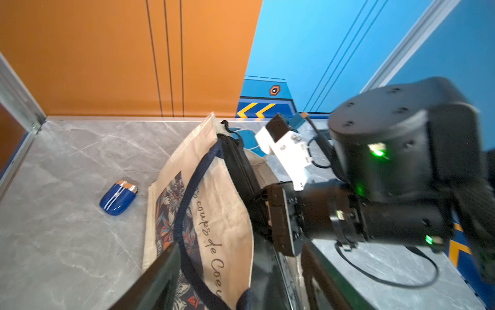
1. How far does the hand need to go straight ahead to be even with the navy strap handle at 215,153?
That'd be 14.3 cm.
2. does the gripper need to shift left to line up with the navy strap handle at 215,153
Yep
